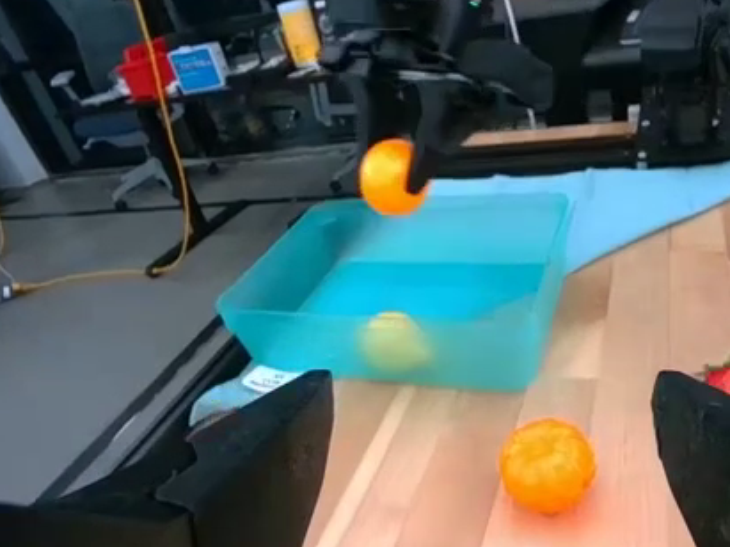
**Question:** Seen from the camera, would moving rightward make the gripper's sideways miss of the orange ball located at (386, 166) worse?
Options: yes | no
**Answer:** yes

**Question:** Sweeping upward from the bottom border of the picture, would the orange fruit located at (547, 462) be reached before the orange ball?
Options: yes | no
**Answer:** yes

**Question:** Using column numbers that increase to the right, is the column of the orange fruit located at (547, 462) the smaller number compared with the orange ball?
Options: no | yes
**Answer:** no

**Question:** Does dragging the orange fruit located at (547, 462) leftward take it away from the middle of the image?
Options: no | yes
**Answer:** no

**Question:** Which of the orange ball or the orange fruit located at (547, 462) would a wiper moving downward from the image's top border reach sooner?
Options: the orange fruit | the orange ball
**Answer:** the orange ball

